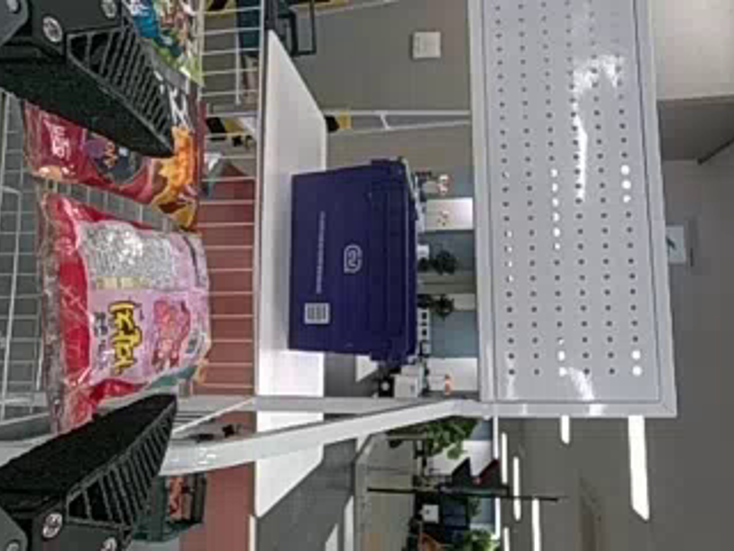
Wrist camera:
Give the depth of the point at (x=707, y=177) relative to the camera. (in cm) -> 274.5
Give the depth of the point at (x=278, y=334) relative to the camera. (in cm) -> 128.1
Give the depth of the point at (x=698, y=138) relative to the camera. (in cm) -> 250.4
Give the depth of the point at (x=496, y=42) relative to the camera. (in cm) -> 55.6
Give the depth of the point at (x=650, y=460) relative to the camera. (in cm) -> 346.3
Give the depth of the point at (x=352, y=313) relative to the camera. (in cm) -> 132.2
